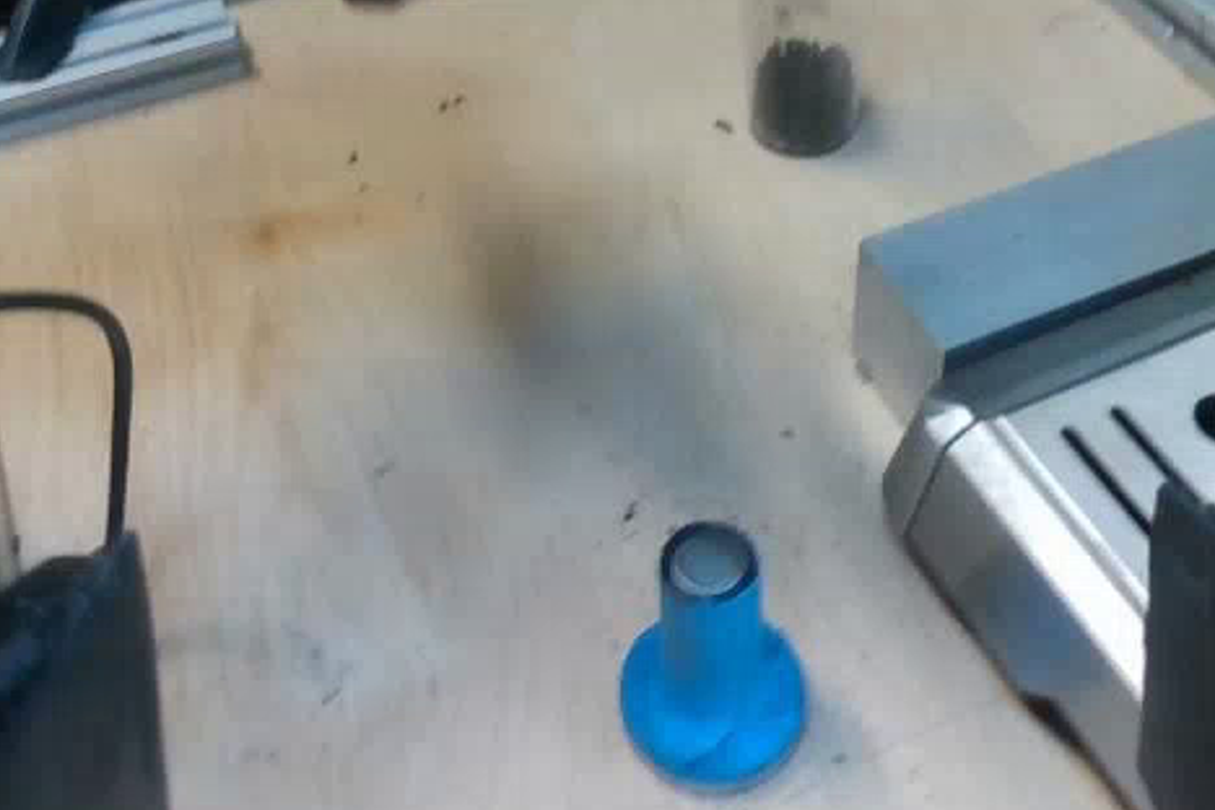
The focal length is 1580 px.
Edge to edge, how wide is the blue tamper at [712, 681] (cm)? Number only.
4.4
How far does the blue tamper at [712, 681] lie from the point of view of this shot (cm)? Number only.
39.3
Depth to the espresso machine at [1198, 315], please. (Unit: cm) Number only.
45.0
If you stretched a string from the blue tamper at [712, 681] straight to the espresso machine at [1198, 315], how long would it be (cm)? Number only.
17.6
